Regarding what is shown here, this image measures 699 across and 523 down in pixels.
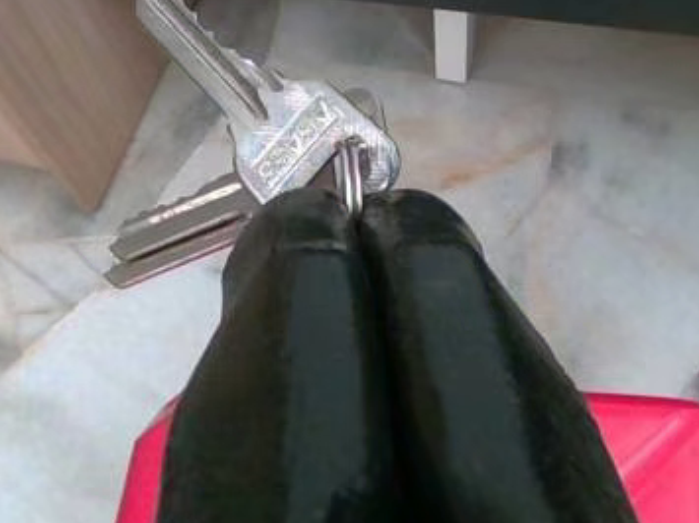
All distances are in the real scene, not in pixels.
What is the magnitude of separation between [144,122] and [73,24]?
19.4 centimetres

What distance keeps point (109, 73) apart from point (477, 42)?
0.447 meters

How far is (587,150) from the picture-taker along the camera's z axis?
886 millimetres

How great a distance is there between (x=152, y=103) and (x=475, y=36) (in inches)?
16.41

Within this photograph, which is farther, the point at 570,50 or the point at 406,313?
the point at 570,50

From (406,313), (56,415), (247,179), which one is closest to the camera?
(406,313)

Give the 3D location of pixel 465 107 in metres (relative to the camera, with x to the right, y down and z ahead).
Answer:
(0.137, -0.183, 0.932)

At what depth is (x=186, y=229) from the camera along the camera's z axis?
0.374 ft

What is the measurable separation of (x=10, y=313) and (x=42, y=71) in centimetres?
27.8

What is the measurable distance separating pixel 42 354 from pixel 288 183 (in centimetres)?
81.4

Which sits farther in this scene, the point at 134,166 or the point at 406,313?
the point at 134,166

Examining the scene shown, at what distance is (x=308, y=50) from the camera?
3.295 feet

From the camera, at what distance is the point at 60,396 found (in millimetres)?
826

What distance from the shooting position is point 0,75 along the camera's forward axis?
714 millimetres

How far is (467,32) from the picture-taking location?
864 millimetres

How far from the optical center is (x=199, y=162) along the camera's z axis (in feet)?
3.088

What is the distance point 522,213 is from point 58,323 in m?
0.519

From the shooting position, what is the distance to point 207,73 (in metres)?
0.121

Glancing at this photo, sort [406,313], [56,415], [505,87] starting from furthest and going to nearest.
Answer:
1. [505,87]
2. [56,415]
3. [406,313]

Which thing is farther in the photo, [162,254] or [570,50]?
[570,50]

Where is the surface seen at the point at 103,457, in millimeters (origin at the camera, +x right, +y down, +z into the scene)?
(-243, 192, 792)

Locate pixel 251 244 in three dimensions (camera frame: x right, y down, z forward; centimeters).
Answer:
(-1.0, -0.2, 8.3)

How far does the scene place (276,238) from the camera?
0.255ft
